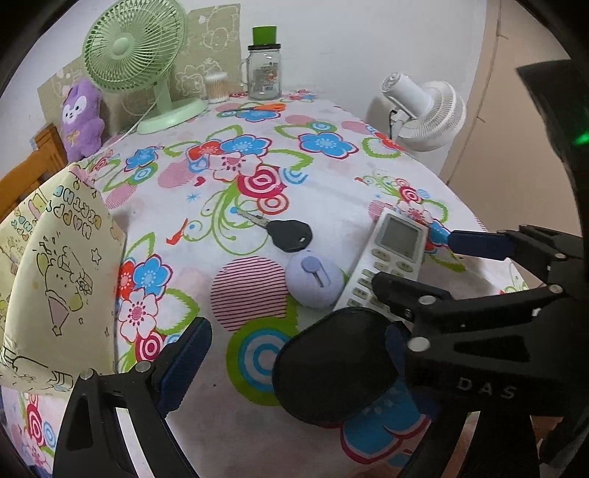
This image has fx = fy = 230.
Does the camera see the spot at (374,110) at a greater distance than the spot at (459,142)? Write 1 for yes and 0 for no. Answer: 0
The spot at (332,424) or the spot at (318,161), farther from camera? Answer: the spot at (318,161)
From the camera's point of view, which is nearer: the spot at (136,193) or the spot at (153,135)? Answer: the spot at (136,193)
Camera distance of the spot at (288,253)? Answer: approx. 17.2 cm
